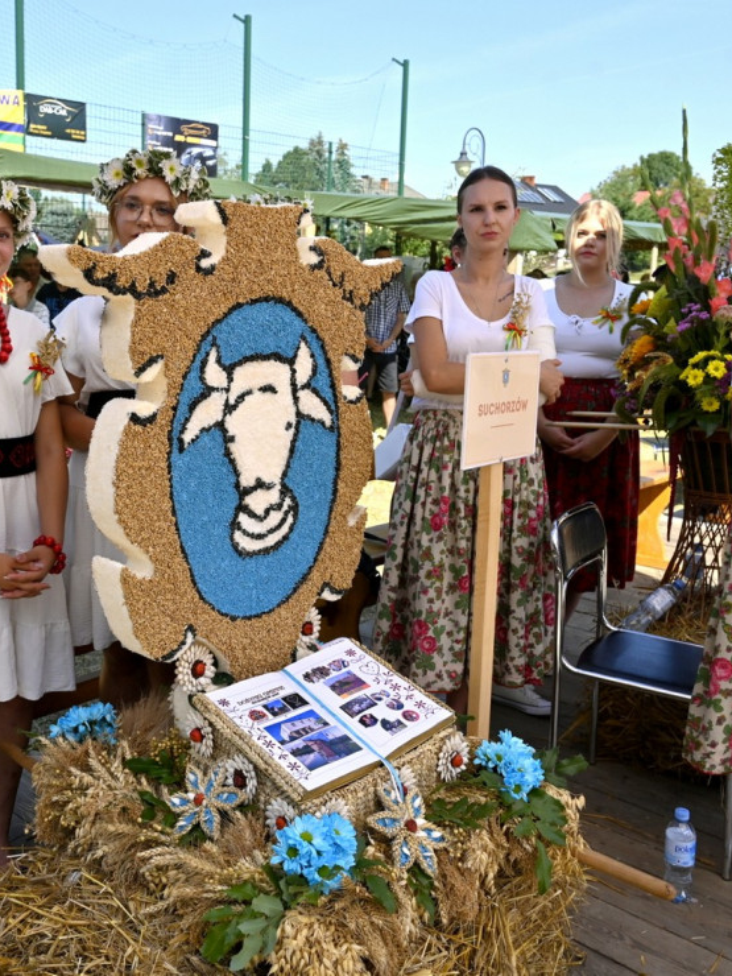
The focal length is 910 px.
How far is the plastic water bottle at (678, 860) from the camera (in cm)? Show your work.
Endpoints: (680, 806), (680, 902)
Actual span ≈ 23.6 cm
Apparent span = 902 − 806 = 96 px
Distance from the camera = focal length × actual span ÷ apparent span = 910 × 23.6 ÷ 96 = 223.7 cm
